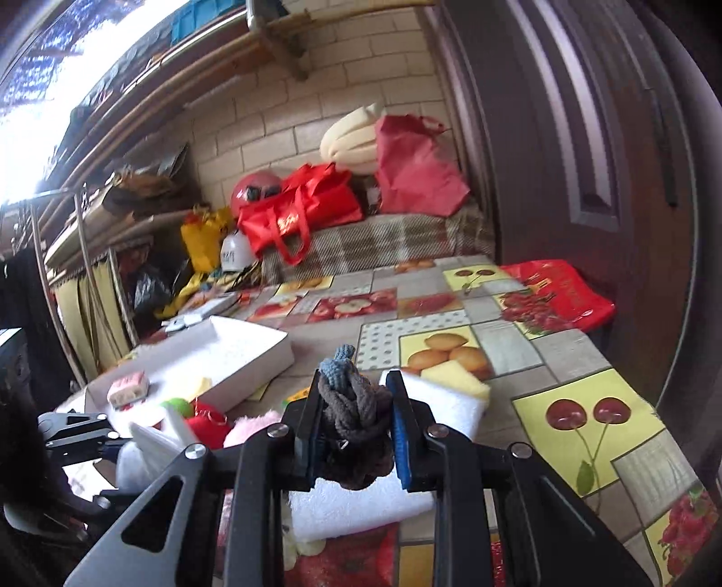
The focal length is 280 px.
Pixel <326, 307> lies at roughly 54.7 centimeters from the camera.
In the depth comparison of pixel <172, 141> and pixel <225, 299>, the closer one is pixel <225, 299>.
The depth of pixel <192, 117> is 102.3 centimeters.
